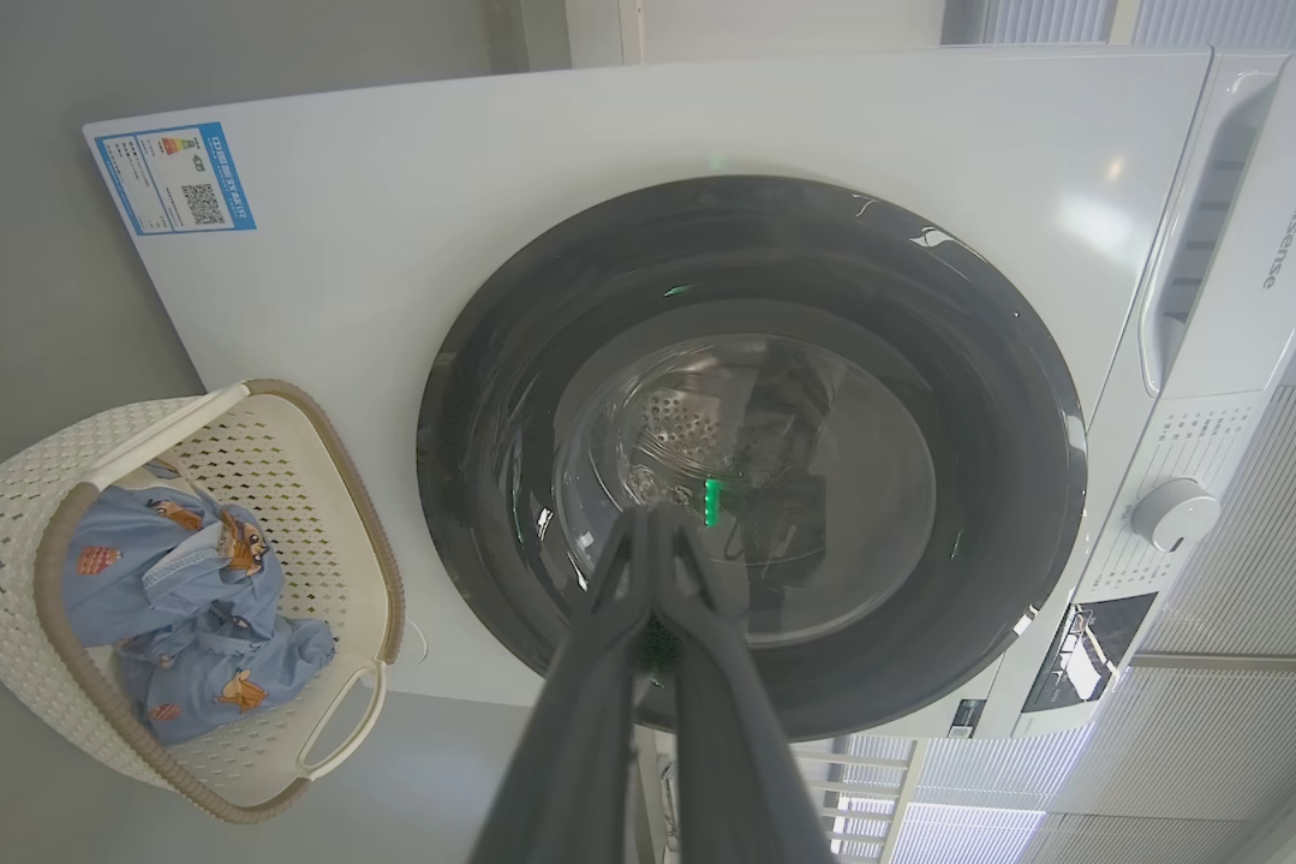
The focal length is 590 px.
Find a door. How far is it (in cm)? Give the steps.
Location: (499, 478)
Edge pixels: (434, 364), (1075, 529)
Size in pixels = sqrt((1075 - 434)**2 + (529 - 364)**2) = 662 px
Physical size ~ 42.9 cm
Depth = focal length * physical size / size in pixels = 590 * 42.9 / 662 = 38.2 cm
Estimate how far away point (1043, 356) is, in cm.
33.1
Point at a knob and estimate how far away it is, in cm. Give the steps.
Location: (1175, 512)
Edge pixels: (1148, 542), (1202, 487)
Size in pixels = sqrt((1202 - 1148)**2 + (542 - 487)**2) = 77 px
Physical size ~ 5.0 cm
Depth = focal length * physical size / size in pixels = 590 * 5.0 / 77 = 38.3 cm
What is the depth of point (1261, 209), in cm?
30.8
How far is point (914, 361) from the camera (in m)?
0.368
